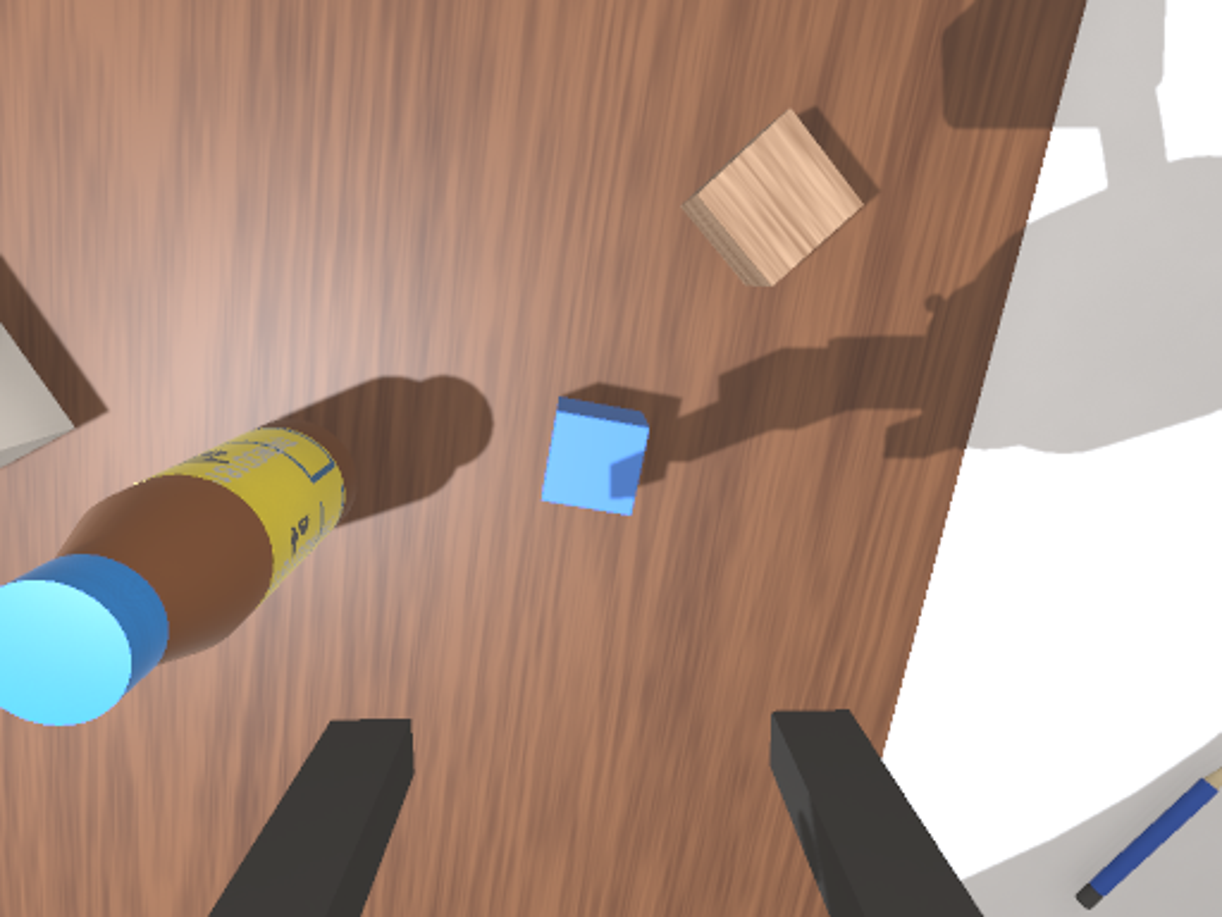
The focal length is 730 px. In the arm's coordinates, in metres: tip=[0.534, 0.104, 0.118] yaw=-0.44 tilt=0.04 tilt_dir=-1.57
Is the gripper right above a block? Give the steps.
Block: pixel (595, 457)
Spot straight below the gripper: (583, 503)
Error right in the picture ≈ 0.004 m
Error up in the picture ≈ 0.024 m
Picture right, in the arm's axes = (cos(yaw), sin(yaw)) = (cos(-0.44), sin(-0.44)) = (0.905, -0.426)
Picture up, in the arm's axes = (-sin(yaw), cos(yaw)) = (0.426, 0.905)
Move = error right · picture right + error up · picture up = 0.004 · (0.905, -0.426) + 0.024 · (0.426, 0.905) = (0.014, 0.020) m
New position = tip + move = (0.534, 0.104) + (0.014, 0.020) = (0.548, 0.124) m
Distance to move = √(0.014² + 0.020²) = 0.024 m
Lined up (within 0.02 m)? 0.024 ≥ 0.02, so no
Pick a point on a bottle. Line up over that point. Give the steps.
Bottle: pixel (168, 569)
Spot straight below the gripper: (583, 503)
Error right in the picture ≈ -0.089 m
Error up in the picture ≈ 0.019 m, ignoring height (the point only appears below the landing spot because of the viewpoint)
Picture right, in the arm's axes = (cos(yaw), sin(yaw)) = (cos(-0.44), sin(-0.44)) = (0.905, -0.426)
Picture up, in the arm's axes = (-sin(yaw), cos(yaw)) = (0.426, 0.905)
Move = error right · picture right + error up · picture up = -0.089 · (0.905, -0.426) + 0.019 · (0.426, 0.905) = (-0.072, 0.055) m
New position = tip + move = (0.534, 0.104) + (-0.072, 0.055) = (0.462, 0.159) m
Distance to move = √((-0.072)² + 0.055²) = 0.091 m
Lined up before the move (within 0.02 m)? 0.091 ≥ 0.02, so no
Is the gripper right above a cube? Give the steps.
Cube: pixel (772, 201)
Spot straight below the gripper: (583, 503)
Error right in the picture ≈ 0.055 m
Error up in the picture ≈ 0.100 m
Picture right, in the arm's axes = (cos(yaw), sin(yaw)) = (cos(-0.44), sin(-0.44)) = (0.905, -0.426)
Picture up, in the arm's axes = (-sin(yaw), cos(yaw)) = (0.426, 0.905)
Move = error right · picture right + error up · picture up = 0.055 · (0.905, -0.426) + 0.100 · (0.426, 0.905) = (0.092, 0.067) m
New position = tip + move = (0.534, 0.104) + (0.092, 0.067) = (0.626, 0.171) m
Distance to move = √(0.092² + 0.067²) = 0.114 m
Lined up (within 0.02 m)? 0.114 ≥ 0.02, so no
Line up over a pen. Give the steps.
Pen: pixel (1151, 839)
Spot straight below the gripper: (583, 503)
Error right in the picture ≈ 0.238 m
Error up in the picture ≈ -0.151 m
Picture right, in the arm's axes = (cos(yaw), sin(yaw)) = (cos(-0.44), sin(-0.44)) = (0.905, -0.426)
Picture up, in the arm's axes = (-sin(yaw), cos(yaw)) = (0.426, 0.905)
Move = error right · picture right + error up · picture up = 0.238 · (0.905, -0.426) + (-0.151) · (0.426, 0.905) = (0.151, -0.238) m
New position = tip + move = (0.534, 0.104) + (0.151, -0.238) = (0.685, -0.134) m
Distance to move = √(0.151² + (-0.238)²) = 0.282 m
Lined up before the move (within 0.02 m)? 0.282 ≥ 0.02, so no
